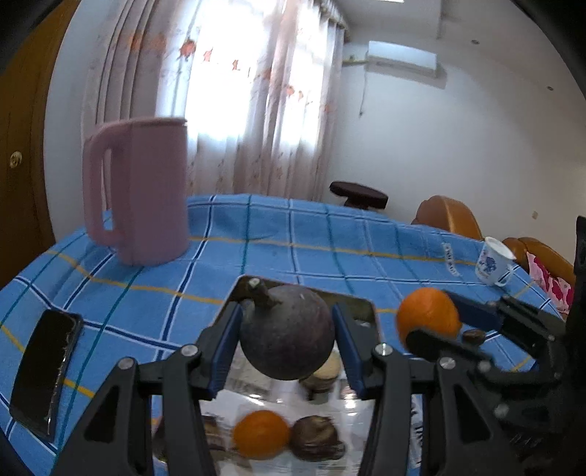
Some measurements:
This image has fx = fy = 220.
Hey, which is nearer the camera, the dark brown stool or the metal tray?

The metal tray, I think.

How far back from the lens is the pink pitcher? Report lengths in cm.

Approximately 24.9 cm.

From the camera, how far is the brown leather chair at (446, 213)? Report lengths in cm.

121.4 cm.

